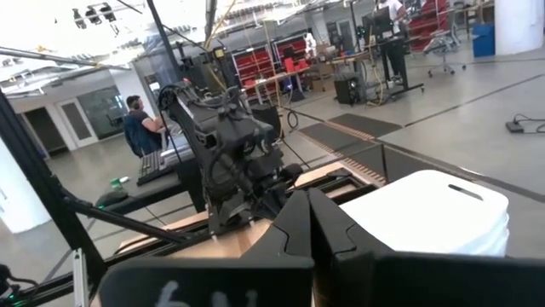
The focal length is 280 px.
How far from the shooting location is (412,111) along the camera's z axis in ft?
12.85

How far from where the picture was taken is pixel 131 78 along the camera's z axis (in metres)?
4.34

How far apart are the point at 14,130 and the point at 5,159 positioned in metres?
4.08

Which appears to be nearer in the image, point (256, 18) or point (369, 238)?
point (369, 238)

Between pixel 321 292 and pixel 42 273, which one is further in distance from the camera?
pixel 42 273

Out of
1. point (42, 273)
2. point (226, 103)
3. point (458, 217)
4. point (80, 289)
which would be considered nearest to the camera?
point (458, 217)

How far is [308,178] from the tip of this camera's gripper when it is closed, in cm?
84.3

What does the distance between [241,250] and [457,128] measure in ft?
10.49

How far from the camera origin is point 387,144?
123.02 inches

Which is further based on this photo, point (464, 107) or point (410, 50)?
point (410, 50)

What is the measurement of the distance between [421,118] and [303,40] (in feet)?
7.87

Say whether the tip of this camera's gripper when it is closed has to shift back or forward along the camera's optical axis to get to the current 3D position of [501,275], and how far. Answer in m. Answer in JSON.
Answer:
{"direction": "back", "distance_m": 0.074}

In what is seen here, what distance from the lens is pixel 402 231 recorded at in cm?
37.8

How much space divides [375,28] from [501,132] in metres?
2.77

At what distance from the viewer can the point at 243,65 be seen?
4.72m

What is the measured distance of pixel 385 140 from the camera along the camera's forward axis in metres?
3.24

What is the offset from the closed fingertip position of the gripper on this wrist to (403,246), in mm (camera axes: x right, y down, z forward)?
(152, 99, 243)

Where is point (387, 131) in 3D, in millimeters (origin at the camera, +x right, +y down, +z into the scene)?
(1405, -292, 3465)

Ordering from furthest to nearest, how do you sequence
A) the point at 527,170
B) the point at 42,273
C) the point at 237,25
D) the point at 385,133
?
the point at 237,25 → the point at 385,133 → the point at 42,273 → the point at 527,170

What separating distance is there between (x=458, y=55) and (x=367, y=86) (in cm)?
207.7

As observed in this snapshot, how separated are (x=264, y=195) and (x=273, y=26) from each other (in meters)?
4.70

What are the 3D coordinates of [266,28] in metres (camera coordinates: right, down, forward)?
(-0.148, -2.109, 4.608)

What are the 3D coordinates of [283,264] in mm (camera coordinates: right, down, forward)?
(1, 14, 35)

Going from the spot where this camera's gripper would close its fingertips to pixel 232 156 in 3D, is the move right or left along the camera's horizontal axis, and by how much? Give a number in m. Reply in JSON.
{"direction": "left", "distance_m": 0.088}

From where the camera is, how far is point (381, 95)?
4.69 meters

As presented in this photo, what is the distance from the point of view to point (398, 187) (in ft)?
1.49

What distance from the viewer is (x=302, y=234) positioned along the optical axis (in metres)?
0.07
